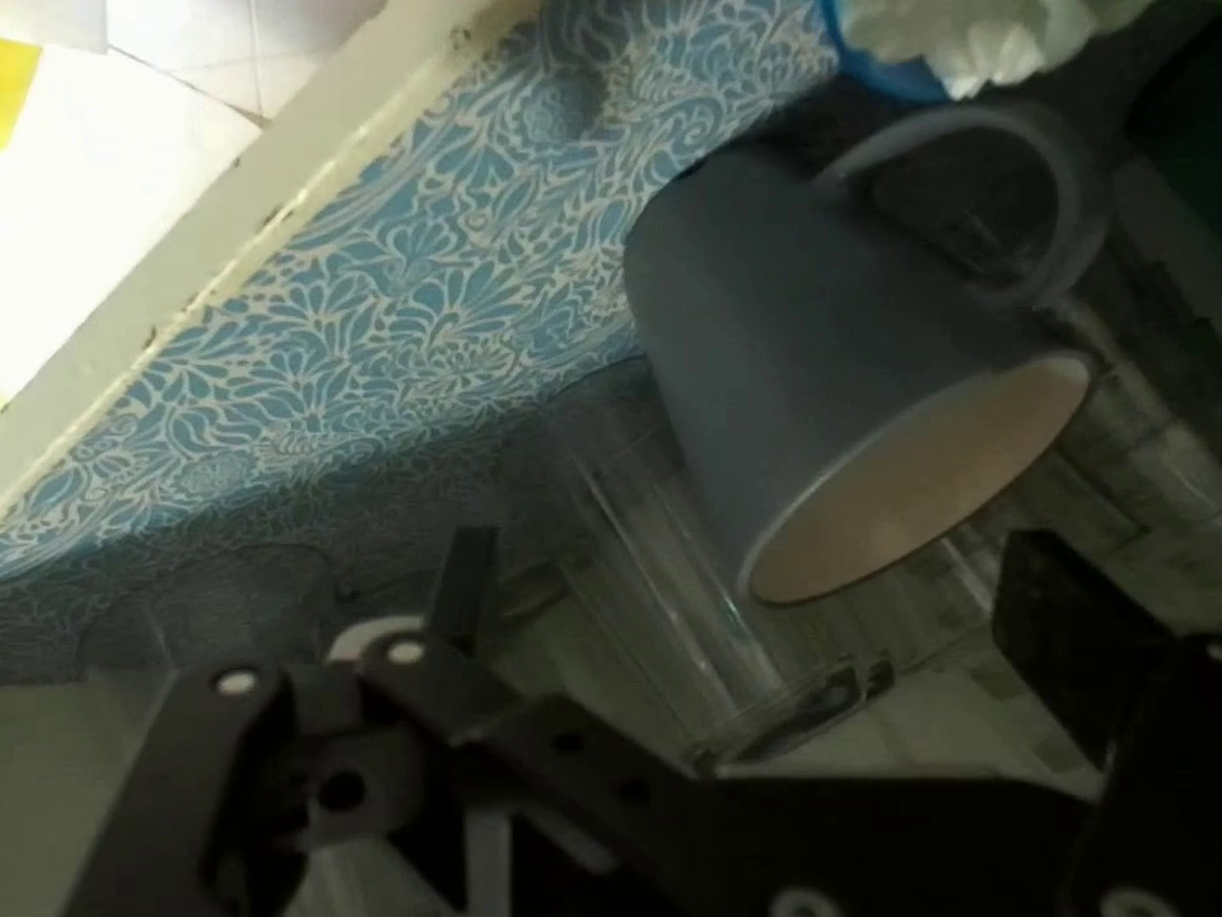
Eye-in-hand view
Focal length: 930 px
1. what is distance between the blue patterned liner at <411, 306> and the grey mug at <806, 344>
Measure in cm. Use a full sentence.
The Euclidean distance from the blue patterned liner at <411, 306> to the grey mug at <806, 344> measures 10.1 centimeters.
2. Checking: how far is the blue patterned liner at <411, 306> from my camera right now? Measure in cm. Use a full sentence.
The blue patterned liner at <411, 306> has a depth from the camera of 24.1 centimeters.
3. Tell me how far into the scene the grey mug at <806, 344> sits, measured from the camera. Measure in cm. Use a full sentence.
In this image, the depth of the grey mug at <806, 344> is roughly 20.3 centimeters.
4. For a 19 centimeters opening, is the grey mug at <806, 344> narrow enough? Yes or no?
yes
